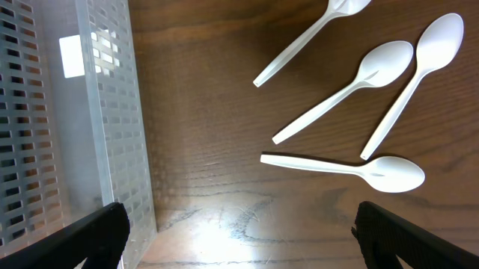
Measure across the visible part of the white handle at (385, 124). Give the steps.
Physical size ≈ 10.1 cm
Endpoints: (363, 159), (420, 73)
Size in the image = √((420 − 363)² + (159 − 73)²) = 103 px
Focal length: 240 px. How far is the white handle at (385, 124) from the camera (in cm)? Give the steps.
Distance = focal length × physical size ÷ size in the image = 240 × 10.1 ÷ 103 = 23.5 cm
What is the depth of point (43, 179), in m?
0.26
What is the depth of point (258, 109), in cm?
25.7
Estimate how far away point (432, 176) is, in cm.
24.6
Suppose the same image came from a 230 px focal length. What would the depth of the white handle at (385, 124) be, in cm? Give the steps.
Distance = focal length × physical size ÷ size in the image = 230 × 10.1 ÷ 103 = 22.6 cm
